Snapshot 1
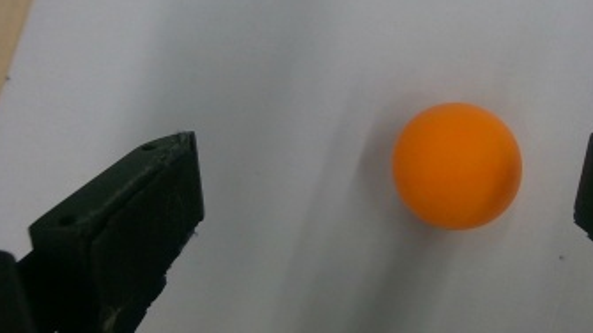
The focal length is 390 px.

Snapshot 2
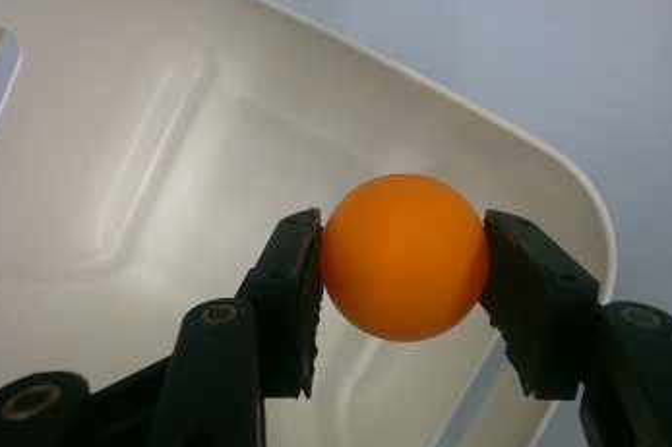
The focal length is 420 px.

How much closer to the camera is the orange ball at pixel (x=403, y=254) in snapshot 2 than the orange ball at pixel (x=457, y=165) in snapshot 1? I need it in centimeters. 3 cm
